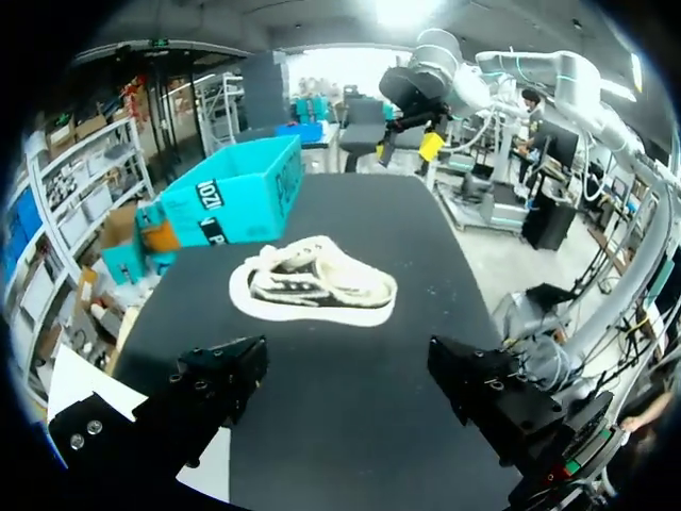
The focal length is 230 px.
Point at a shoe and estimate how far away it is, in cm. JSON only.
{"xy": [309, 279], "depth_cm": 26.3}
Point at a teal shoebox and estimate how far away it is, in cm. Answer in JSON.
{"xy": [237, 196], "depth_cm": 39.4}
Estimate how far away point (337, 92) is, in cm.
394.2
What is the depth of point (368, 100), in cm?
184.2
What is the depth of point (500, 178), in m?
1.720
